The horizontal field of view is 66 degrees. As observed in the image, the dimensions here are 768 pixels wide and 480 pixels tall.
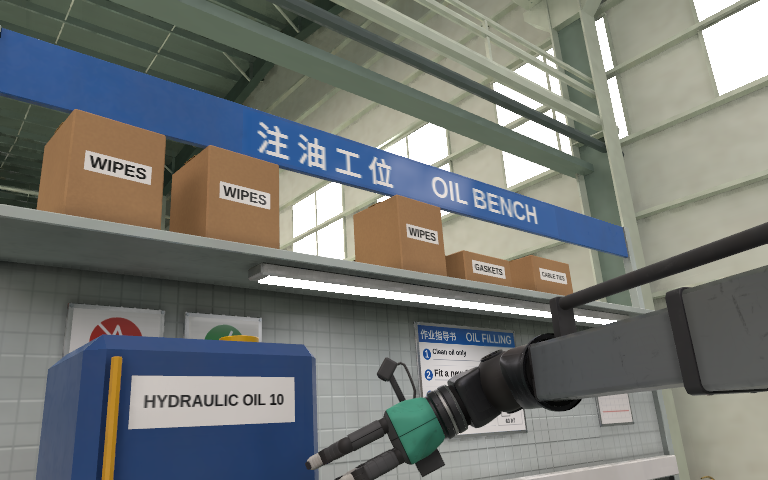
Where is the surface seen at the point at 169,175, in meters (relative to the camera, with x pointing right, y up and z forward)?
(-10.985, 3.303, 30.246)

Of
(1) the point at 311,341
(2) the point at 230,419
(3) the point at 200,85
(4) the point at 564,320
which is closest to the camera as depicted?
(4) the point at 564,320

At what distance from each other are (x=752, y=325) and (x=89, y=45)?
26.209m

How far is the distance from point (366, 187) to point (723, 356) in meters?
1.292

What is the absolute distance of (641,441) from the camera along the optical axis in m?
2.223

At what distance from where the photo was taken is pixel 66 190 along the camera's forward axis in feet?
3.112

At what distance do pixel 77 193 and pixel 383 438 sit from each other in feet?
2.987

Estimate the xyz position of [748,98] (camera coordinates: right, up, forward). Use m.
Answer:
(6.026, 2.339, 9.764)

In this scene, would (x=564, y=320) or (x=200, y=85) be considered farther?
(x=200, y=85)

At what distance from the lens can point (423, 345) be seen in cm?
163.4

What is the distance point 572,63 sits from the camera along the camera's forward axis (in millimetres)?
11960

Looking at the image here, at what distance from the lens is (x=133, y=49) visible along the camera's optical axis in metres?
23.165

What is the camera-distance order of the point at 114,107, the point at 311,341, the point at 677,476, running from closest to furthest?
the point at 114,107 < the point at 311,341 < the point at 677,476

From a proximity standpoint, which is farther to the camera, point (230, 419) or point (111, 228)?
point (111, 228)

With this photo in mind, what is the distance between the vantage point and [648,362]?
19.08 inches

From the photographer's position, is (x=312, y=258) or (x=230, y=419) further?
(x=312, y=258)

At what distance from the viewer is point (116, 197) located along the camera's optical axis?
1002mm

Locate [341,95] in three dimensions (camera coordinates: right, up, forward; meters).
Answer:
(-1.409, 4.791, 19.584)

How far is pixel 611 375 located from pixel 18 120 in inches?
1220.91

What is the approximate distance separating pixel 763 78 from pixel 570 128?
9.925 ft

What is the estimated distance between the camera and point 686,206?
33.716 feet

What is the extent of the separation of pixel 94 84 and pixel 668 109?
1137.9 cm

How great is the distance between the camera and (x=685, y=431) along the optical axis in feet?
31.908
